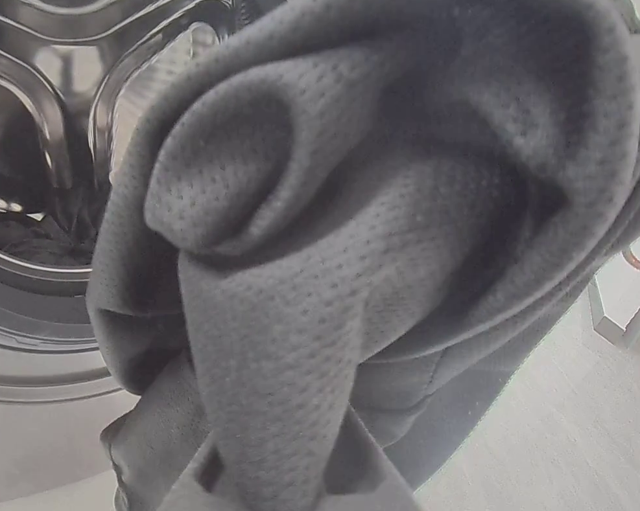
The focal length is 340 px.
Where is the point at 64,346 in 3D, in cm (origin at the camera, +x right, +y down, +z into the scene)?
(-19.1, 7.9, 21.5)

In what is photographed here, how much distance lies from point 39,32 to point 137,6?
13.0 centimetres

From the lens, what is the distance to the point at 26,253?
0.263 metres

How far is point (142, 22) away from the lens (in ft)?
1.069

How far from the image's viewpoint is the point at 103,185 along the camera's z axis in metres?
0.429

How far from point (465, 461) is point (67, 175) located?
0.887 meters

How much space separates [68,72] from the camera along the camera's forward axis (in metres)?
0.295

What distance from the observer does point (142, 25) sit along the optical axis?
0.328 meters

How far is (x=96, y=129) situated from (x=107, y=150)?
41 mm

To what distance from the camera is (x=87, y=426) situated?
11.18 inches

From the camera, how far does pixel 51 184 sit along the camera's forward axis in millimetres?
373

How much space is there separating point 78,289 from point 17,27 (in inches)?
11.96

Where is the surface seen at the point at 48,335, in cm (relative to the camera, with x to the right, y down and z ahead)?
(-19.5, 6.8, 20.2)

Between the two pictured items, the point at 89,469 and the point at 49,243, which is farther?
the point at 89,469

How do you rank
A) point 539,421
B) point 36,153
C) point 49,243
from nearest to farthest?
1. point 49,243
2. point 36,153
3. point 539,421

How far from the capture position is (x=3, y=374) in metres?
0.183

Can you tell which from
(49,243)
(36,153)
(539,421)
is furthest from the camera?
(539,421)

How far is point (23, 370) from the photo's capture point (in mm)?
195

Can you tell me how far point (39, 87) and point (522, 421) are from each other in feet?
3.915

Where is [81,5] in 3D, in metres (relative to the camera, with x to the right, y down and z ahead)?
(-0.276, -0.281, 0.258)

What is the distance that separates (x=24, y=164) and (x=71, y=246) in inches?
6.66

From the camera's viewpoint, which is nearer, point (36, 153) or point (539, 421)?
point (36, 153)
